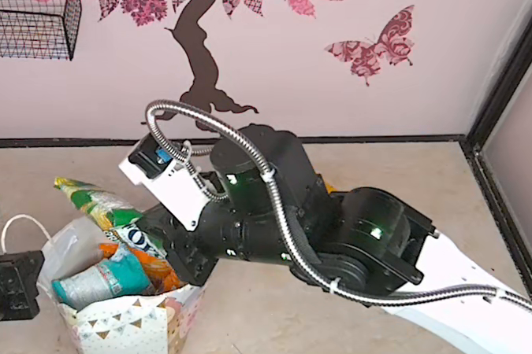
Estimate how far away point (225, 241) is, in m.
0.512
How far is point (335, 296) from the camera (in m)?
0.419
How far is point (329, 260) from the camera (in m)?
0.430
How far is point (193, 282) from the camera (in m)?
0.546
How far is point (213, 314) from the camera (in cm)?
97.5
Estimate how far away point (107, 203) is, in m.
0.618
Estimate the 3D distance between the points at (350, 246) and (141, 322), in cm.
37.0
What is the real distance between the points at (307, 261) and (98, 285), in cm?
42.1
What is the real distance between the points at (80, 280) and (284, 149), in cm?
44.9
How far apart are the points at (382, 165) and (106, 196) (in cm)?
74.9
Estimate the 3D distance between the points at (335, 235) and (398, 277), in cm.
5.4
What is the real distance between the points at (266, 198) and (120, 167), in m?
0.149
